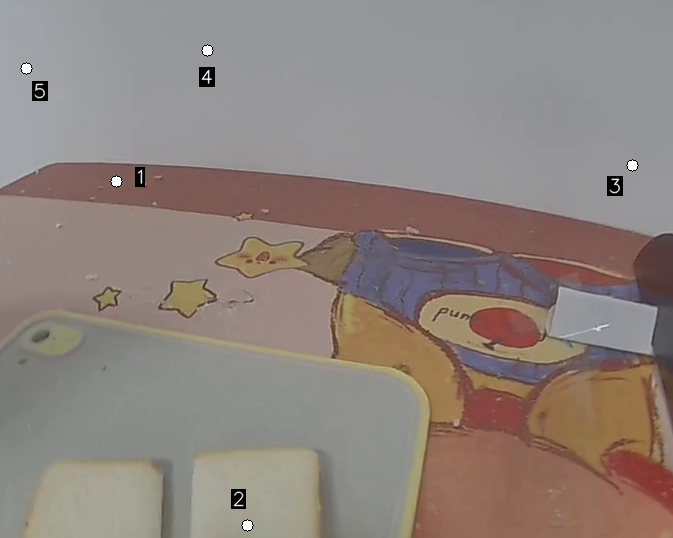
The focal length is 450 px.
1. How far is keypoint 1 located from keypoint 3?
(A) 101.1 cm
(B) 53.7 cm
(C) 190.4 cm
B
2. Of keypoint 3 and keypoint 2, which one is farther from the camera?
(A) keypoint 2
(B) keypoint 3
B
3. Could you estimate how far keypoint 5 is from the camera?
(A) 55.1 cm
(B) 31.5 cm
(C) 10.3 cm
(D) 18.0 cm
A
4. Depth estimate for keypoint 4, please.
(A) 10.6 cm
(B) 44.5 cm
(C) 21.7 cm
B
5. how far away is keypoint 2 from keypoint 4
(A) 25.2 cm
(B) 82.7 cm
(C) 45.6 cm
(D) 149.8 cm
C
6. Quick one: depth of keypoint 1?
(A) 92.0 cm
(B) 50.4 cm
B
